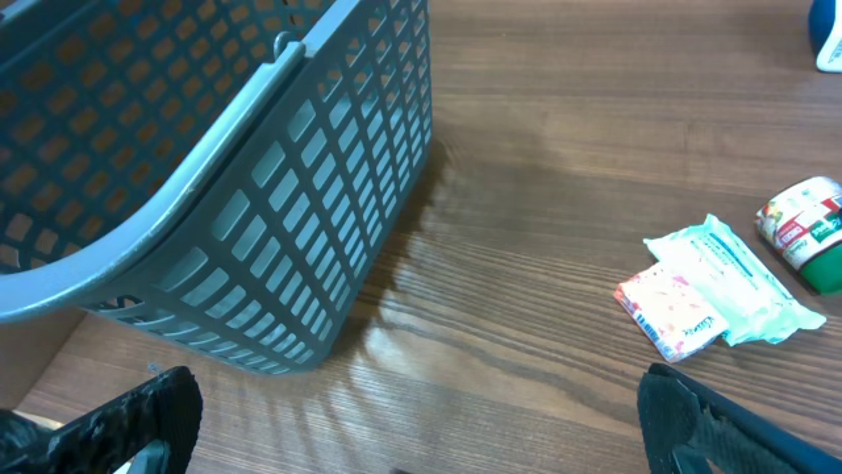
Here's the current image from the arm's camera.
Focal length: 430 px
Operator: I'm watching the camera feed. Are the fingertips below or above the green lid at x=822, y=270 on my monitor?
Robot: below
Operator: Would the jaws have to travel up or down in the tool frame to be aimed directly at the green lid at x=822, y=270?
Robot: down
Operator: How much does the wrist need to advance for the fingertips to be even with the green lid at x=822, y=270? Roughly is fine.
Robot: roughly 23 cm
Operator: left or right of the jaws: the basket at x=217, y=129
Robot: left
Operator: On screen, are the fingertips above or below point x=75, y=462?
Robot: above
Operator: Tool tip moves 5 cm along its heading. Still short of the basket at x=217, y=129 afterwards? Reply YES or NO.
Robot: YES
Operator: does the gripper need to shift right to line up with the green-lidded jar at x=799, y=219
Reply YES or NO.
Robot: YES
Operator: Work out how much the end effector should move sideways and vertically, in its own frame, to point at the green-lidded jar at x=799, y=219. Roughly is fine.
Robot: right 32 cm; down 7 cm
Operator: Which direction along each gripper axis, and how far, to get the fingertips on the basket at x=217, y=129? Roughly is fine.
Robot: left 9 cm; up 3 cm; forward 12 cm
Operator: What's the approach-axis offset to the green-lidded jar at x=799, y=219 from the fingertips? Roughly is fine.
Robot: roughly 26 cm
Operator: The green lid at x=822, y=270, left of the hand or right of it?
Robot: right
